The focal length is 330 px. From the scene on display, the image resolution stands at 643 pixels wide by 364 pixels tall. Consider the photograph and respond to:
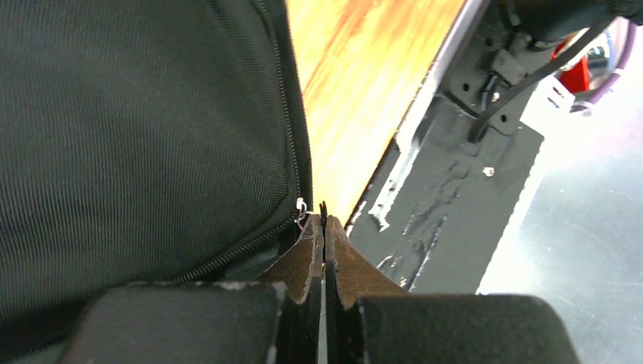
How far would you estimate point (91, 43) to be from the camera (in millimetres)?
154

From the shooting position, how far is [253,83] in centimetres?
19.3

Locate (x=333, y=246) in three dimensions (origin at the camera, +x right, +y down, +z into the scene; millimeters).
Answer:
(2, 20, 105)

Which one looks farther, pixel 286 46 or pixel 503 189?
pixel 503 189

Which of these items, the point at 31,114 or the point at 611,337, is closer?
the point at 31,114

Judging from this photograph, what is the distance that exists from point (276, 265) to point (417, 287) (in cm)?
17.1

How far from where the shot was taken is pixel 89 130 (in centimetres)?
15.2

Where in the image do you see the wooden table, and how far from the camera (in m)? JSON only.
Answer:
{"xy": [356, 91], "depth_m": 0.221}

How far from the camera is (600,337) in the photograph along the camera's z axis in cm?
29.0

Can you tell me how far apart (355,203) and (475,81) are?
0.416 feet

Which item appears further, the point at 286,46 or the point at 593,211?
the point at 593,211

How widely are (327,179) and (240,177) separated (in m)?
0.058

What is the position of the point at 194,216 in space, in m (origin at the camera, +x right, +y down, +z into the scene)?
(-0.073, 0.017, 0.179)

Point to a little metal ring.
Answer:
(302,203)

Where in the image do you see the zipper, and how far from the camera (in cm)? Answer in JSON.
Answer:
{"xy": [285, 114], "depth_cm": 20.0}

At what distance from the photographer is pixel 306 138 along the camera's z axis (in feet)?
0.670

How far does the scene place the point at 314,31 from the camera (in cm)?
21.1

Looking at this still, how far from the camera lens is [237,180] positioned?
0.185 m

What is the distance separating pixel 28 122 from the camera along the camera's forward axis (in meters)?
0.142

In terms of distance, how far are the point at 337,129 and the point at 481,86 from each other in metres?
0.114
